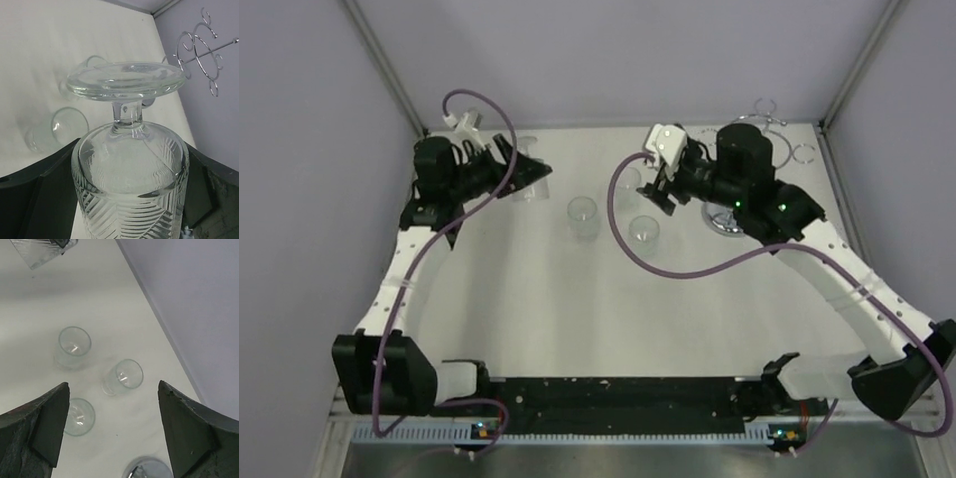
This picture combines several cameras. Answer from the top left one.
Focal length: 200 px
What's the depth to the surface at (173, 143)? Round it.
0.11 m or so.
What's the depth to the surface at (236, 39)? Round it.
0.71 m or so.
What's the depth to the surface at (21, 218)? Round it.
0.07 m or so.
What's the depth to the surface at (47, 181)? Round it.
0.08 m or so.
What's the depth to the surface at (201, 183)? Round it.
0.09 m or so.
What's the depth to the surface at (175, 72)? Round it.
0.10 m or so.
